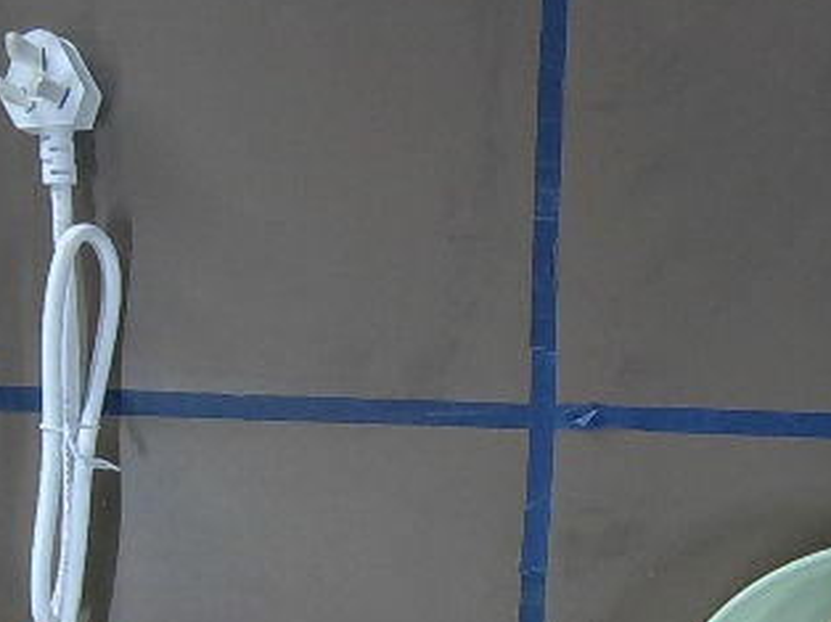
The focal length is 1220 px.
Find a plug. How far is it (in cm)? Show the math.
Pixel: (51, 99)
Edges: (14, 122), (92, 82)
Apparent size = √((92 − 14)² + (122 − 82)²) = 88 px
Actual size ≈ 3.2 cm
Distance from the camera = focal length × actual size ÷ apparent size = 1220 × 3.2 ÷ 88 = 44.4 cm
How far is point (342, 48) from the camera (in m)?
0.465
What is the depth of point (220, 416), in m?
0.480
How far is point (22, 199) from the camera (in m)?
0.471
